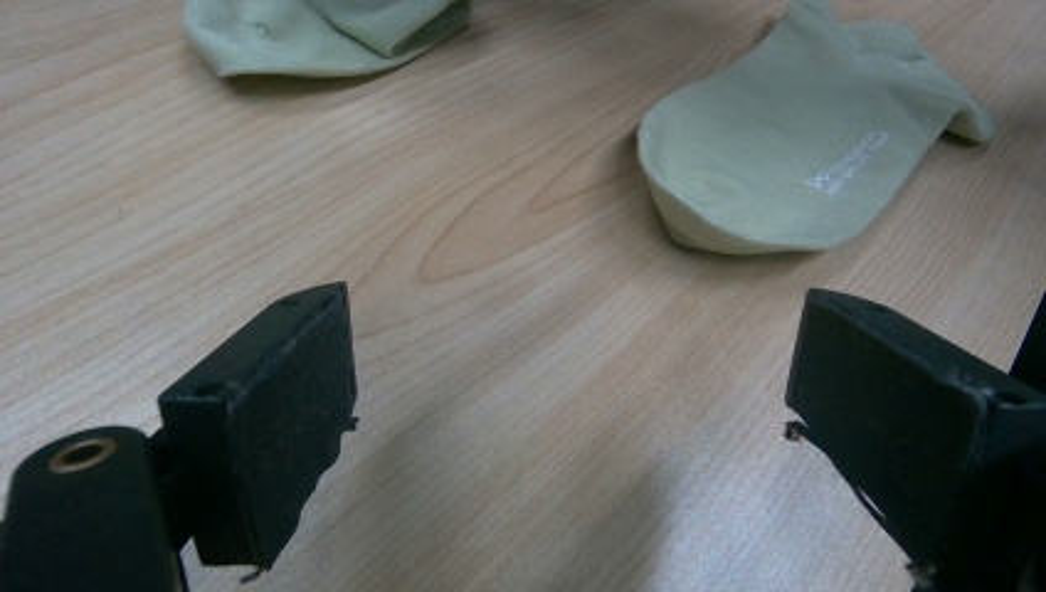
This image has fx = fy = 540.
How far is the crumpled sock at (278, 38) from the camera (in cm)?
16.8
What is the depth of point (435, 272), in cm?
13.8
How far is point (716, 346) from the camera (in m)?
0.140
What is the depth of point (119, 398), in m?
0.109
